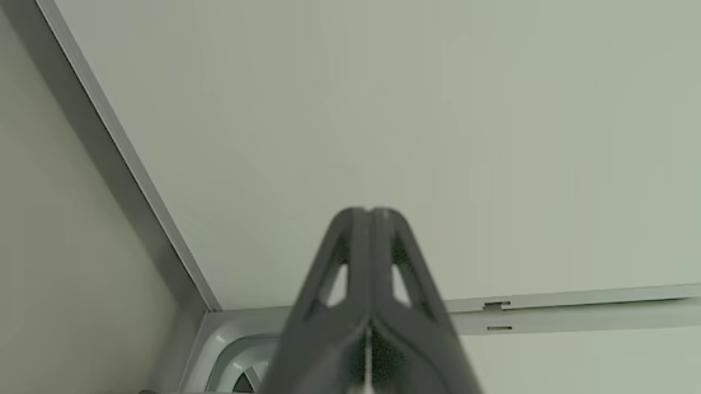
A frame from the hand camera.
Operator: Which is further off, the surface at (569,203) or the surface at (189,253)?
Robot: The surface at (189,253).
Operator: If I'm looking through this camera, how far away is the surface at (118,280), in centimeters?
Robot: 91.3 cm.
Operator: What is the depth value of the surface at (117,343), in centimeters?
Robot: 88.6 cm.
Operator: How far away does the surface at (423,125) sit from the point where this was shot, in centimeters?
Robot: 74.4 cm.
